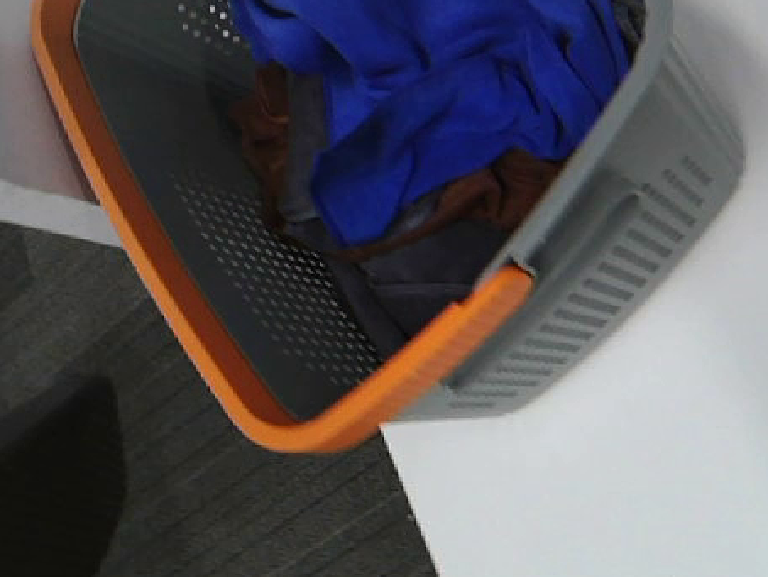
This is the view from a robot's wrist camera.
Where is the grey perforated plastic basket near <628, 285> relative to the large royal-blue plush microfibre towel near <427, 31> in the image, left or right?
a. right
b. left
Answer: a. right
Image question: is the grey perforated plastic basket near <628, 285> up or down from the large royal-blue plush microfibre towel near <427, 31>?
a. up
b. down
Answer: b. down
